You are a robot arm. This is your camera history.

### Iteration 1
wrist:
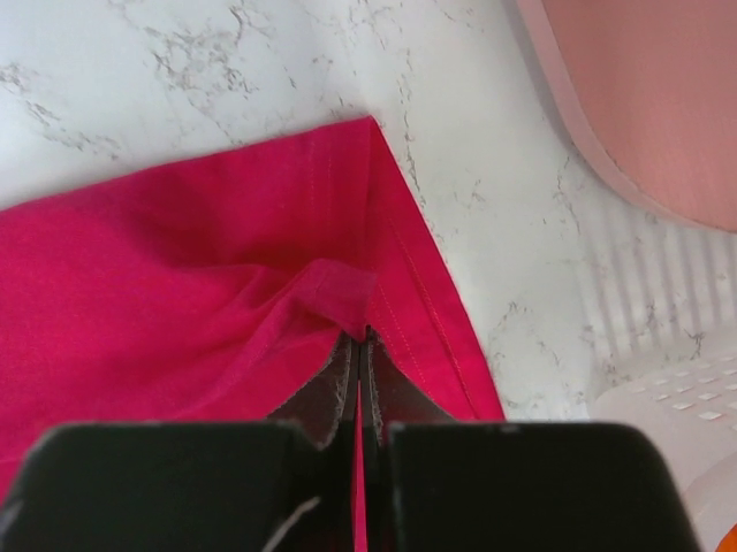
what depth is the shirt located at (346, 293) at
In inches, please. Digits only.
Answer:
7.6
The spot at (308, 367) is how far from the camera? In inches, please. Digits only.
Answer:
7.9

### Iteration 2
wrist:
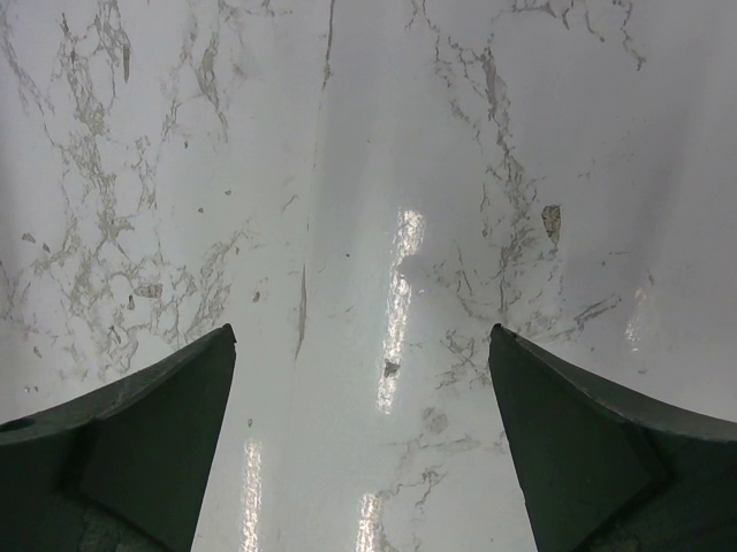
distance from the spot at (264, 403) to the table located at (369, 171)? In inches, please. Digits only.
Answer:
5.7
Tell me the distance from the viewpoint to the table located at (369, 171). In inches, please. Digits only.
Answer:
8.2
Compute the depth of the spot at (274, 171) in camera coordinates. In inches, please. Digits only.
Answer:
9.1
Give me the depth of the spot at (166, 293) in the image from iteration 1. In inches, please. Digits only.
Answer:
7.4
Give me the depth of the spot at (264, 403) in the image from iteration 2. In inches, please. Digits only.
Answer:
10.2
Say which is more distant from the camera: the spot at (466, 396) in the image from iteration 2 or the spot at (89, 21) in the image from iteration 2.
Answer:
spot at (89, 21) in the image from iteration 2
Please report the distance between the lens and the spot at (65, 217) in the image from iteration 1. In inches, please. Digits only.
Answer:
7.1
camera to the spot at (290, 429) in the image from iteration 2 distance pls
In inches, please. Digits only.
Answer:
10.0
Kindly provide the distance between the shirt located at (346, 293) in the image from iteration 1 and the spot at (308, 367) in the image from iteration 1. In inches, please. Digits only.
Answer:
1.5
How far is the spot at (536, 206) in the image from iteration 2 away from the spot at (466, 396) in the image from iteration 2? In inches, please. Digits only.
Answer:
3.5
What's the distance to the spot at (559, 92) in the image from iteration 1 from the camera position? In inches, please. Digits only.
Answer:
6.8
